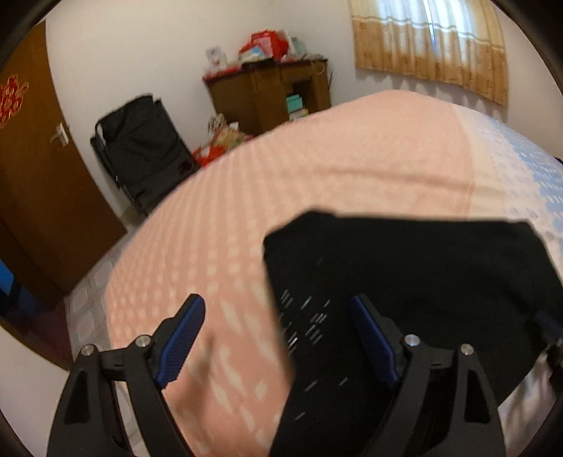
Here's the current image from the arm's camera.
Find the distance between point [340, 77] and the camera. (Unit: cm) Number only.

173.7

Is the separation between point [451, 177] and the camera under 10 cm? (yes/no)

No.

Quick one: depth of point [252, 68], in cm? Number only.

117.5

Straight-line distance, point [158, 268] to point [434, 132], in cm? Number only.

56.1

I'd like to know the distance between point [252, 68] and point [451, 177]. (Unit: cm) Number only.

153.0

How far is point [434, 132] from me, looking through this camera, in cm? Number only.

33.9

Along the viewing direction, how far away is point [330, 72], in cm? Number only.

175.9

